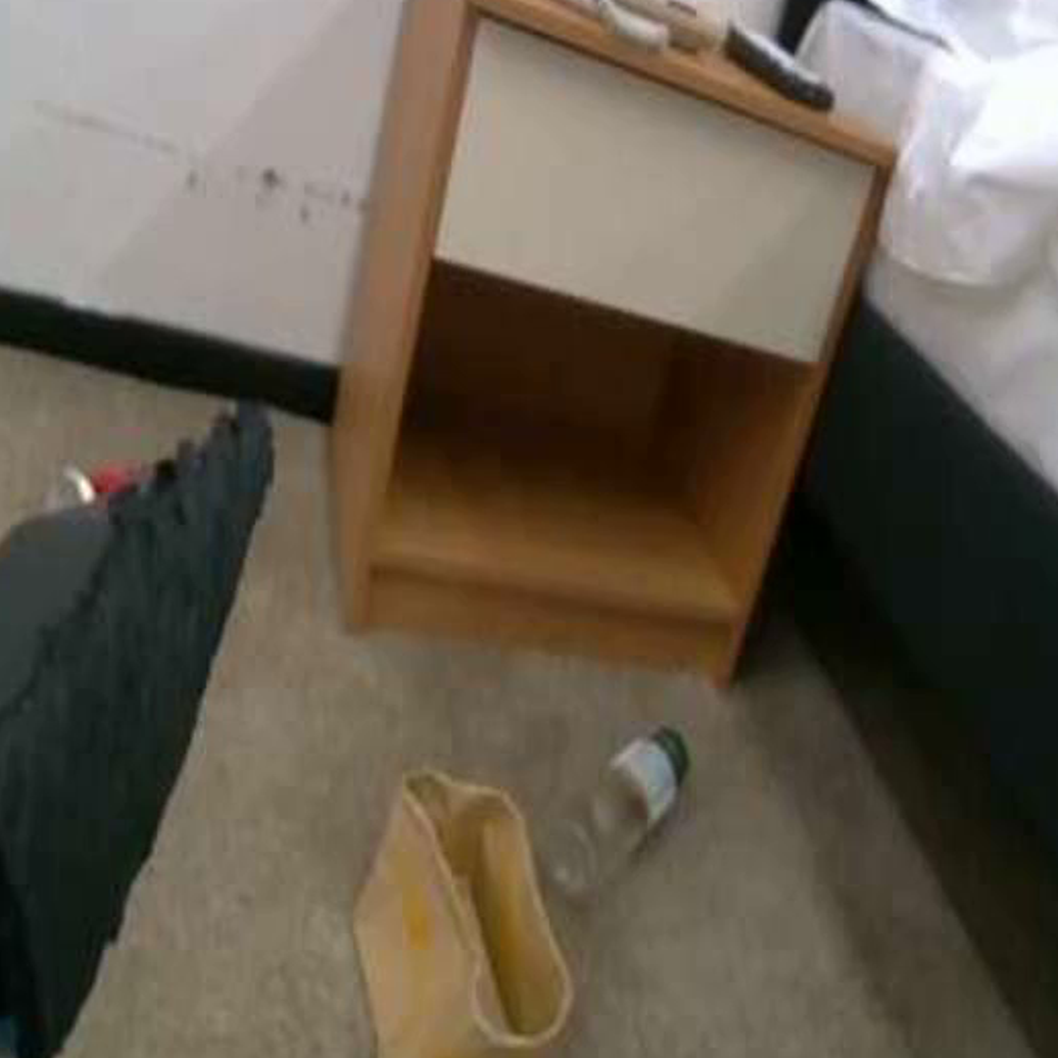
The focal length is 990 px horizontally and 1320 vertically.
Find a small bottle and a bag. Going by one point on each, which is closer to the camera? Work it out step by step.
Small bottle: at (601, 834), depth ≈ 83.4 cm
Bag: at (466, 971), depth ≈ 63.2 cm
Compare the depths: 63.2 < 83.4
Closer: bag
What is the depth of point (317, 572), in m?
0.959
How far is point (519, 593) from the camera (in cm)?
95.2
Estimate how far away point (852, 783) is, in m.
1.008
